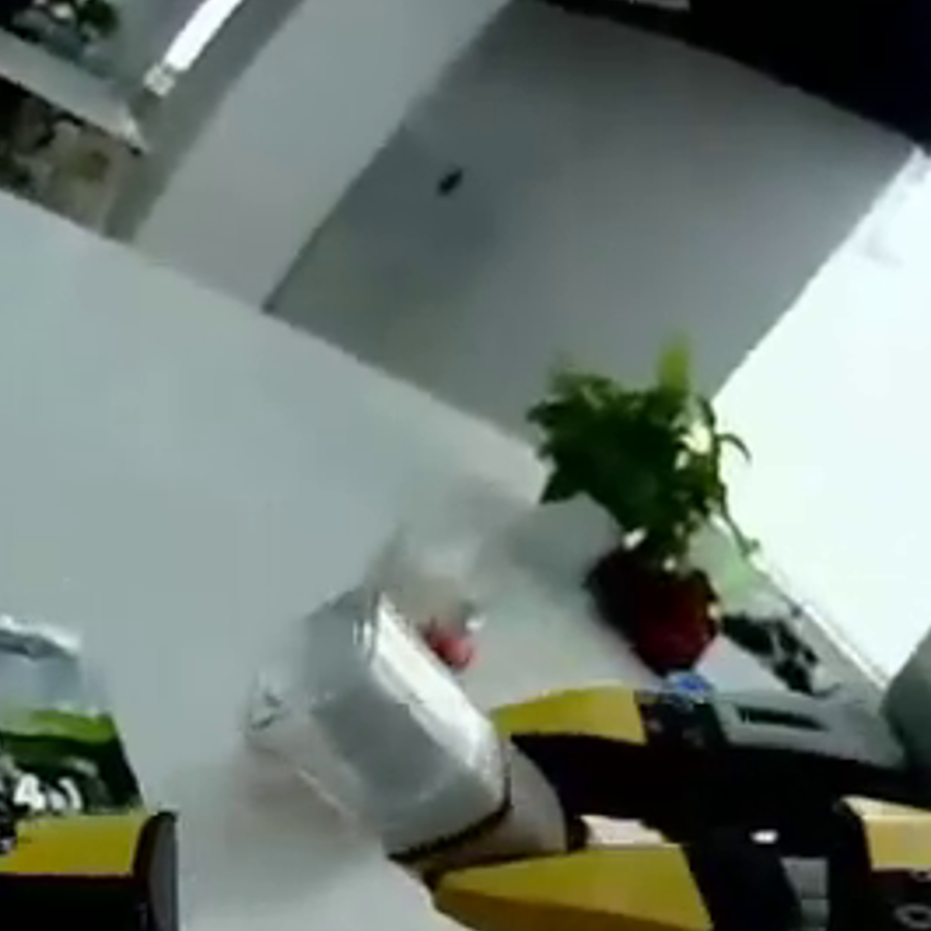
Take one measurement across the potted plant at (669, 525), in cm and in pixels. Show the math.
True span ≈ 43.9 cm
Endpoints: (594, 376), (717, 620)
Apparent span = √((717 − 594)² + (620 − 376)²) = 273 px
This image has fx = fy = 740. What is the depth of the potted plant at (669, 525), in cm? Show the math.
Distance from the camera = focal length × true span ÷ apparent span = 740 × 43.9 ÷ 273 = 119.0 cm
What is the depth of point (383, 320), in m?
3.284
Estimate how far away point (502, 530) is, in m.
1.129
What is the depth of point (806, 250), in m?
2.381
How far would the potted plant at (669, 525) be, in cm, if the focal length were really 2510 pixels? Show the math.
Distance from the camera = focal length × true span ÷ apparent span = 2510 × 43.9 ÷ 273 = 403.6 cm
